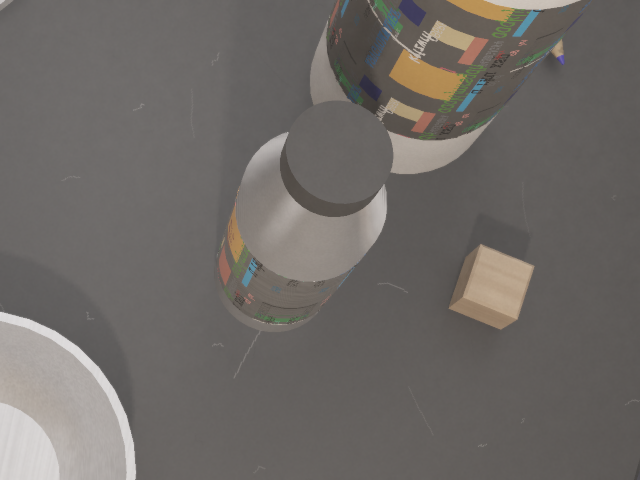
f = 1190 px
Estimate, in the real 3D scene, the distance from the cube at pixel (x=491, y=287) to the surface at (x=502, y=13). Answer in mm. They're about 138 mm apart.
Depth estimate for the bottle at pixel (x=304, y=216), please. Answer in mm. 341 mm from the camera.
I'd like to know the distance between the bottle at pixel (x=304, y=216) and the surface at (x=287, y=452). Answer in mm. The distance is about 136 mm.
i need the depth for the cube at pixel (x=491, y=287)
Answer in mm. Close to 452 mm.
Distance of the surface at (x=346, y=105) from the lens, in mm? 330 mm, roughly.
